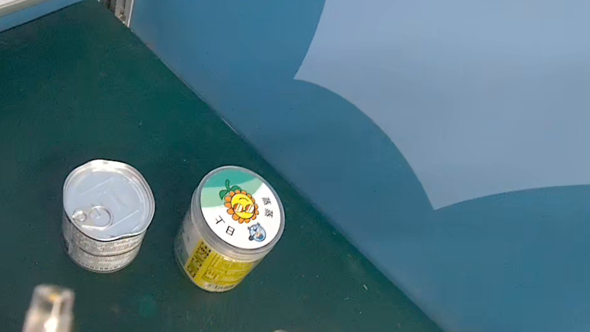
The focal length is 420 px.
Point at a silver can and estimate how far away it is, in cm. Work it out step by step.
Location: (107, 192)
Edges: (63, 216), (153, 216)
Size in pixels = 153 - 63 = 90 px
Real size ≈ 7.0 cm
Distance = focal length · real size / size in pixels = 420 · 7.0 / 90 = 32.7 cm
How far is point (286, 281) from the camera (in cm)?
45.0
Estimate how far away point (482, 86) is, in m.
0.374
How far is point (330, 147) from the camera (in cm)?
50.4
